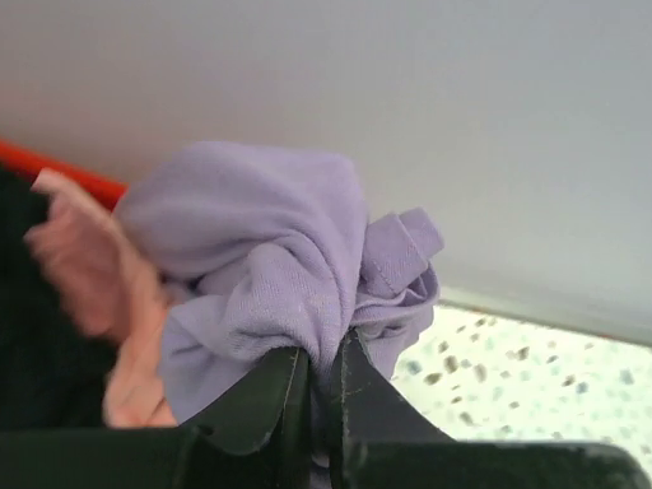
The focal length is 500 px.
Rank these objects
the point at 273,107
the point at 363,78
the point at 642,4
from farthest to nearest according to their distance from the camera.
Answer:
the point at 273,107
the point at 363,78
the point at 642,4

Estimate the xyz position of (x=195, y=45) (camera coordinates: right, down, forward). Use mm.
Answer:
(-82, -125, 315)

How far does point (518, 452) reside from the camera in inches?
1.26

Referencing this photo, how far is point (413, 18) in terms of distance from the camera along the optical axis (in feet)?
0.927

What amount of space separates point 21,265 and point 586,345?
64.3 centimetres

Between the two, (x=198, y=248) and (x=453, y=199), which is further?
(x=453, y=199)

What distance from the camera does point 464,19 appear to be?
28.0 cm

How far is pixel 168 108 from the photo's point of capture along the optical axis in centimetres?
37.0

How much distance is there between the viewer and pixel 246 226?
13.8 centimetres

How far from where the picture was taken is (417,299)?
0.150m

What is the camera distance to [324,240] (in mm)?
131

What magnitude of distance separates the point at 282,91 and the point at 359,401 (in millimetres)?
293

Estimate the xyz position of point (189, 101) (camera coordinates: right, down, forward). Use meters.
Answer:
(-0.098, -0.103, 0.361)

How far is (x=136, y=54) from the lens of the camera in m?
0.326

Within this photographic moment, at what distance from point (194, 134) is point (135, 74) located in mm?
64

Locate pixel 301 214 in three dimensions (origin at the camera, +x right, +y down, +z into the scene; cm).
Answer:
(-0.6, -0.8, 13.3)

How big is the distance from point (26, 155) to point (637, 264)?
2.003 feet

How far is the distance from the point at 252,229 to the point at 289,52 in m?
0.211

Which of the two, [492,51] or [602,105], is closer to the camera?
[492,51]

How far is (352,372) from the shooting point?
0.098m

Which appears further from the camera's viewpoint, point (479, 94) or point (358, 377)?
point (479, 94)

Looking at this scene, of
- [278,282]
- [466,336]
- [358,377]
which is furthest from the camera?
[466,336]

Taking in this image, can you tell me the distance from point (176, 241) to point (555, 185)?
35.9cm
